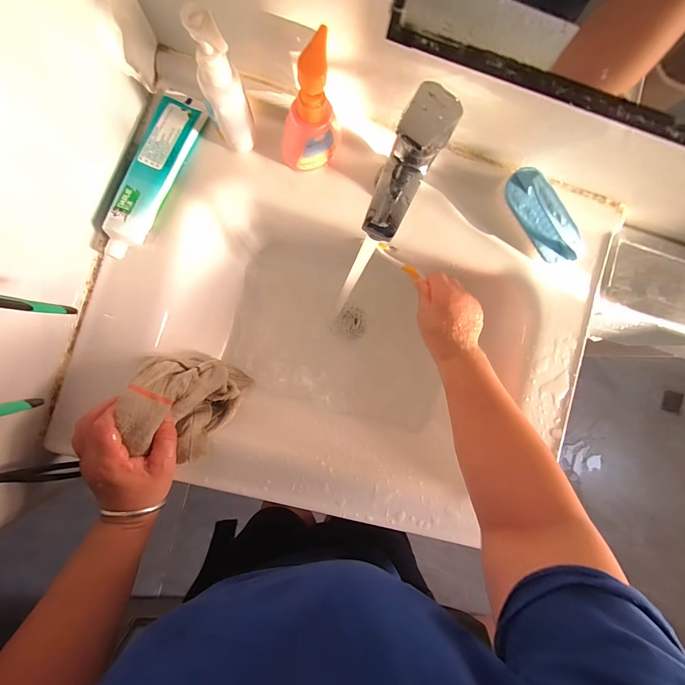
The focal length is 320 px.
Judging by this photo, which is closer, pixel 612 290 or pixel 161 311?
pixel 161 311

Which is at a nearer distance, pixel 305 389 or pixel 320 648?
pixel 320 648

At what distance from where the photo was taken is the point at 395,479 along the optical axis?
40.5 centimetres

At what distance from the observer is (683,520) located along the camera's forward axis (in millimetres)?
1398

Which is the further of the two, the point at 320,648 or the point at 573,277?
the point at 573,277

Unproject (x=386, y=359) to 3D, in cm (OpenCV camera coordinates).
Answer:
(7.1, 2.7, 51.8)

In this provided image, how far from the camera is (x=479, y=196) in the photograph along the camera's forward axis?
16.31 inches

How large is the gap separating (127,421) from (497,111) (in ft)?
1.68

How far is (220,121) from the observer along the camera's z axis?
334 millimetres

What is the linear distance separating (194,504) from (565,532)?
3.860 feet

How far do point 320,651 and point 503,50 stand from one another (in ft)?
2.27

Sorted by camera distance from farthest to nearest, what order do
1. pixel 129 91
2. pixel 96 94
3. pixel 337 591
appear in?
pixel 129 91 > pixel 96 94 > pixel 337 591

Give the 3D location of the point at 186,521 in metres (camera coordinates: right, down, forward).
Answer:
(-0.533, 0.612, 1.106)

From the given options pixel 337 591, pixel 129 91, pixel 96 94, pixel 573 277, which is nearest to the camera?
pixel 337 591

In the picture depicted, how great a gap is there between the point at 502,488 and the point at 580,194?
37.6 cm

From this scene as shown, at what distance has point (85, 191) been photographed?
320 millimetres

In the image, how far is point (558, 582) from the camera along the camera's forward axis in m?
0.22

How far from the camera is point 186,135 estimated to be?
363 mm

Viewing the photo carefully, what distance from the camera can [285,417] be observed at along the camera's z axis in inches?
18.16

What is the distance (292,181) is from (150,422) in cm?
32.0

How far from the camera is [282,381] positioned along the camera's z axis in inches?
19.70

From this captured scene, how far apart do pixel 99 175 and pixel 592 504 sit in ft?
5.70

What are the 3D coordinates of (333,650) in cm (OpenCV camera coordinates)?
(-0.5, 18.0, 18.9)
